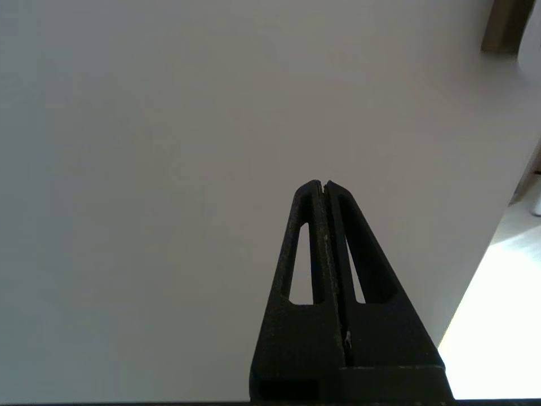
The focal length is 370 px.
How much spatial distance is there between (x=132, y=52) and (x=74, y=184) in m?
0.155

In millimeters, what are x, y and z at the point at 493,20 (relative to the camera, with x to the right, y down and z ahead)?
(189, -154, 298)

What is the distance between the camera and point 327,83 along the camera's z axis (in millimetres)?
339

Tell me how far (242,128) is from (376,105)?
134mm

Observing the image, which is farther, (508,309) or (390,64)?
(508,309)

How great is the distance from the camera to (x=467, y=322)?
997 millimetres

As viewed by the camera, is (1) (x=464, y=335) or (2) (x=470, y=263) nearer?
(2) (x=470, y=263)

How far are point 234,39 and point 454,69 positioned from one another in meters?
0.206

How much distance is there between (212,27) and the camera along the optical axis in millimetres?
300

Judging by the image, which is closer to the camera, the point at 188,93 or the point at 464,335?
the point at 188,93

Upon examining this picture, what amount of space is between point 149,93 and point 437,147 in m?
0.303

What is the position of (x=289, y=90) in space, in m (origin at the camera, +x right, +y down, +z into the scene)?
(0.018, -0.104, 0.341)

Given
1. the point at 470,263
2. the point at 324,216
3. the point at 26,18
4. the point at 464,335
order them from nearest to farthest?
1. the point at 324,216
2. the point at 26,18
3. the point at 470,263
4. the point at 464,335

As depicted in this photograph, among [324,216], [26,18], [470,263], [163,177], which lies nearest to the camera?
[324,216]

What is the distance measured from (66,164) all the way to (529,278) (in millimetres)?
1237

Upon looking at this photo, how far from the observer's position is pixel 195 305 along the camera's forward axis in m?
0.556

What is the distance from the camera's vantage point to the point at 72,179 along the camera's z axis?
379 mm

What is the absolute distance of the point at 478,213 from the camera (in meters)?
0.477

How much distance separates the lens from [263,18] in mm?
298

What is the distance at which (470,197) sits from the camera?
0.454m

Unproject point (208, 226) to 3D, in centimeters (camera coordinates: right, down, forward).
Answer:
(-7.5, 2.9, 45.4)

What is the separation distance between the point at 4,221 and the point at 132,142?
12.5 cm

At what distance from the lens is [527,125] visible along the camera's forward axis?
1.272ft
